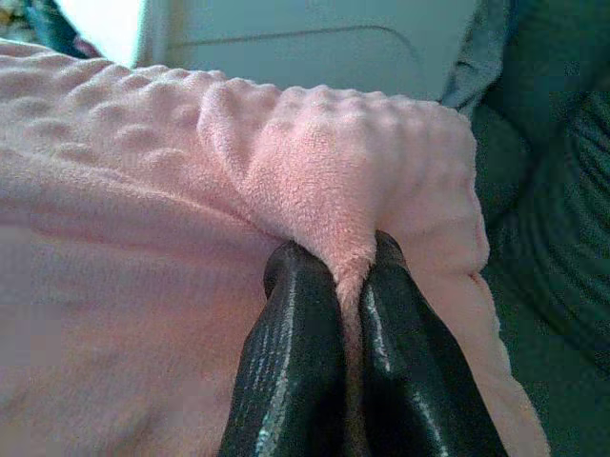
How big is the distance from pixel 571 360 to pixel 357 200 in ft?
1.72

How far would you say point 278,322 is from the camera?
6.4 cm

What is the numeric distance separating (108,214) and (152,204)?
1.0 centimetres

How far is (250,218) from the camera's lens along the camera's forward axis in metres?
0.10

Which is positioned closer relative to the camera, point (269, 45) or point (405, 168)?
point (405, 168)

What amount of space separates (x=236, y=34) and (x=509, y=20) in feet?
1.50

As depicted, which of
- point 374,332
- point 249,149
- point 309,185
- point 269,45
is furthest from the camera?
point 269,45

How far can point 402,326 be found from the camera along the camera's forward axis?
0.06 metres

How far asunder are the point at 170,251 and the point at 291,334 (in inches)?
2.01

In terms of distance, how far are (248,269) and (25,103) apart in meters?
0.09

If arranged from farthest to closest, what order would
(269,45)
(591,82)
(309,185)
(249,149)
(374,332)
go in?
1. (591,82)
2. (269,45)
3. (249,149)
4. (309,185)
5. (374,332)

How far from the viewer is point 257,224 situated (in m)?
0.10

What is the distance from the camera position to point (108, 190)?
9.4cm

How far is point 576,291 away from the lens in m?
0.47

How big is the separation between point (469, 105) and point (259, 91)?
449 millimetres

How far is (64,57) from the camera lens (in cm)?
15.4

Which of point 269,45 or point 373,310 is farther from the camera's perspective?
point 269,45

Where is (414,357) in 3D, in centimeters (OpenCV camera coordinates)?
(1.7, 2.0, 5.8)

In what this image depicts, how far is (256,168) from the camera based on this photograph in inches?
3.88

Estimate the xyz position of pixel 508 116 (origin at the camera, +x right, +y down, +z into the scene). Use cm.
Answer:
(30.7, -16.4, 57.7)

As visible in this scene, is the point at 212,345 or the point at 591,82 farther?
the point at 591,82

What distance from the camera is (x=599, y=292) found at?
0.46m

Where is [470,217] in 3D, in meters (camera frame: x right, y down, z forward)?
(0.064, -0.003, 0.148)
